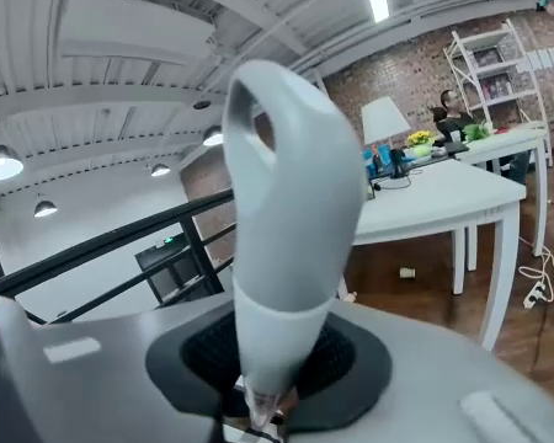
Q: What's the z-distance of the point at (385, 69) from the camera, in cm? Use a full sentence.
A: The point at (385, 69) has a depth from the camera of 215.1 cm.
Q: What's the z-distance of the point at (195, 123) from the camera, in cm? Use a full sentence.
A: The point at (195, 123) has a depth from the camera of 421.0 cm.
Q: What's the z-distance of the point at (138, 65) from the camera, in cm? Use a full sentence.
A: The point at (138, 65) has a depth from the camera of 158.3 cm.
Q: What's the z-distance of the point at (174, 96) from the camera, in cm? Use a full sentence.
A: The point at (174, 96) has a depth from the camera of 238.8 cm.
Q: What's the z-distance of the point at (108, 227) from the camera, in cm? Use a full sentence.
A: The point at (108, 227) has a depth from the camera of 410.8 cm.
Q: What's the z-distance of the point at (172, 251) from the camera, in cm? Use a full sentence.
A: The point at (172, 251) has a depth from the camera of 575.5 cm.
